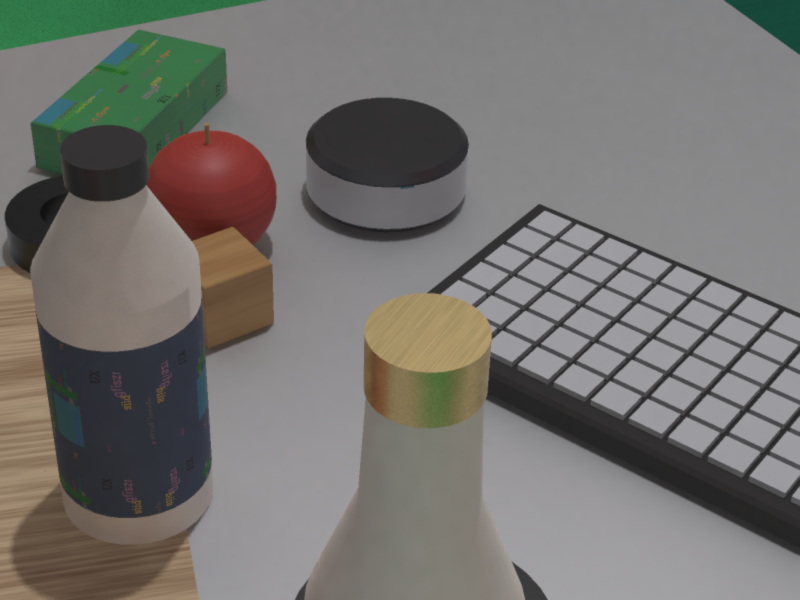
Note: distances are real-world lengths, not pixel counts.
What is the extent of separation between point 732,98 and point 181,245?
0.46m

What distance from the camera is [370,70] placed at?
0.94 meters

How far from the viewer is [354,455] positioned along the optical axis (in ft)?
2.20

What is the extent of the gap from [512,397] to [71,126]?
290 millimetres

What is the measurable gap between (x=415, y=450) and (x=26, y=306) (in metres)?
0.42

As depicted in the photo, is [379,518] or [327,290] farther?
[327,290]

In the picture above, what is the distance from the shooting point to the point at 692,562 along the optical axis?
62.7 cm

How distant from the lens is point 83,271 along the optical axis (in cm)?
55.3

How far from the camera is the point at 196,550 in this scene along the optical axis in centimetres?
62.5

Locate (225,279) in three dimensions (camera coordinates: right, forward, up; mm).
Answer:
(-79, 709, 9)

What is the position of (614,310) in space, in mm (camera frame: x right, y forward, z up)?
(100, 730, -5)

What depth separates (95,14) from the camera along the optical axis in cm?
240.7

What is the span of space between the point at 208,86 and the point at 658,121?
10.16 inches

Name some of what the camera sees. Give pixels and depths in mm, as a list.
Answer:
- box (136, 94): 851 mm
- bottle (123, 347): 564 mm

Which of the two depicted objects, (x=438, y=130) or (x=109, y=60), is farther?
(x=109, y=60)

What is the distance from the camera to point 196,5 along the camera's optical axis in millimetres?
2440

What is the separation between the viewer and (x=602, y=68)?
3.115 feet

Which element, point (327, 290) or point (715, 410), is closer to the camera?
point (715, 410)
